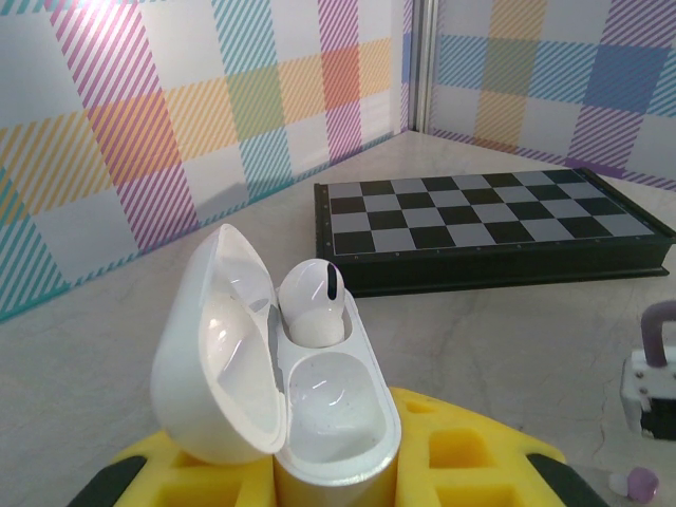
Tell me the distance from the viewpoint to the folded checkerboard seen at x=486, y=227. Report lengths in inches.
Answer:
17.1in
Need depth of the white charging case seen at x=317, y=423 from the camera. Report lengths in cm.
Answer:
7.1cm
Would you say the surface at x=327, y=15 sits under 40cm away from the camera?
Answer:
nope
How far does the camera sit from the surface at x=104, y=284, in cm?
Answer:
45.3cm
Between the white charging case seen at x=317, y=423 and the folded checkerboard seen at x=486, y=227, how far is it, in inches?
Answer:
15.8in
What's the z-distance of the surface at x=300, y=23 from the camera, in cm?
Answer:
58.5cm
